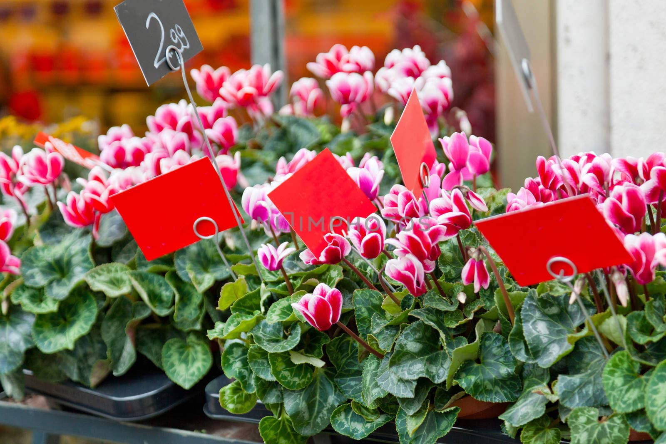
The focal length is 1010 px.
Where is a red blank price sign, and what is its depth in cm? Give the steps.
Location: (554, 239)
Opposite edges: (486, 238), (619, 239)
Size in the image = √((619 - 486)² + (239 - 238)²) = 133 px
Actual size ≈ 9.1 cm
Depth = focal length × actual size / size in the image = 1010 × 9.1 / 133 = 69.1 cm
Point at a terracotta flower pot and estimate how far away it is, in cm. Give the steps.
Location: (479, 409)
Opposite edges: (451, 405), (505, 409)
Size in the image = √((505 - 451)² + (409 - 405)²) = 54 px
Actual size ≈ 4.2 cm
Depth = focal length × actual size / size in the image = 1010 × 4.2 / 54 = 78.6 cm
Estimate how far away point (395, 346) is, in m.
0.76
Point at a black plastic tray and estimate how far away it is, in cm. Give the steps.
Location: (120, 393)
Opposite edges: (26, 389), (201, 395)
Size in the image = √((201 - 26)² + (395 - 389)²) = 175 px
Actual size ≈ 15.7 cm
Depth = focal length × actual size / size in the image = 1010 × 15.7 / 175 = 90.6 cm
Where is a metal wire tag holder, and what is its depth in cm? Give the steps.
Location: (214, 162)
Opposite edges: (172, 44), (262, 280)
Size in the image = √((262 - 172)² + (280 - 44)²) = 253 px
Actual size ≈ 20.7 cm
Depth = focal length × actual size / size in the image = 1010 × 20.7 / 253 = 82.6 cm
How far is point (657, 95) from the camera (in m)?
1.08
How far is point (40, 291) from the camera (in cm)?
95.5
